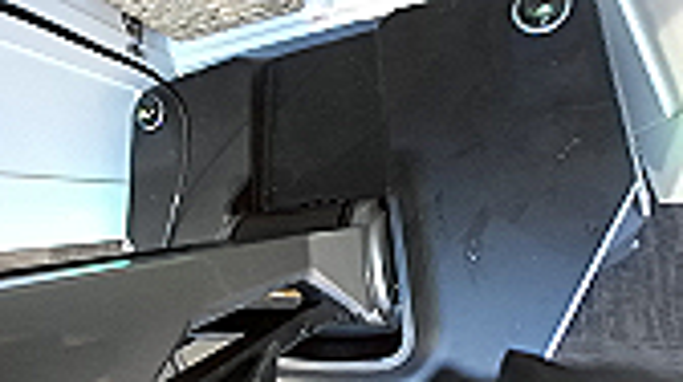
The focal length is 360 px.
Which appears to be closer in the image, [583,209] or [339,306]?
[339,306]

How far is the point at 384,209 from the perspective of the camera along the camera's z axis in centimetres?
36.6

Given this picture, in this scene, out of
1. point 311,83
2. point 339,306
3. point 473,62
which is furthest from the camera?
point 311,83

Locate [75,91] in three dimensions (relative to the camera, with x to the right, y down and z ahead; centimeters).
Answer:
(-43.8, -17.6, 60.3)

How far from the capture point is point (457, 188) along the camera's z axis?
38.7 centimetres

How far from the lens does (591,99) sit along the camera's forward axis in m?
0.355

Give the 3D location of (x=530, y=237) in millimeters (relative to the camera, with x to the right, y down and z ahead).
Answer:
(200, 44, 356)

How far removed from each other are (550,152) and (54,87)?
72.1 centimetres

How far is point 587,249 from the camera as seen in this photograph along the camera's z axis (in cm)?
33.8

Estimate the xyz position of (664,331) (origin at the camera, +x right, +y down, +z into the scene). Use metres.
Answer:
(0.541, 0.223, 0.571)

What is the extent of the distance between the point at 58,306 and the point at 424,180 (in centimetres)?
35.3

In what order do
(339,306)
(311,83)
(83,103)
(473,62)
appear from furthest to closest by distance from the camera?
(83,103), (311,83), (473,62), (339,306)

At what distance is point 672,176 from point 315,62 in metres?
0.504

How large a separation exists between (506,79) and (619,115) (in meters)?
0.112

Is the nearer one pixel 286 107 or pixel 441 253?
pixel 441 253

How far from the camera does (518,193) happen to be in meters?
0.366

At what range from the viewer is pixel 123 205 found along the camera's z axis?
659mm

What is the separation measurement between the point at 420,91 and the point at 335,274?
0.839 ft

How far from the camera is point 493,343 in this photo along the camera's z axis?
1.156 feet

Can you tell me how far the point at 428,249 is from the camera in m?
0.387

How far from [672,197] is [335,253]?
1.657 feet

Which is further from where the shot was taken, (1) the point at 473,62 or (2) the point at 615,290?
(2) the point at 615,290

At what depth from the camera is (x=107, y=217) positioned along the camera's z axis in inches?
24.99
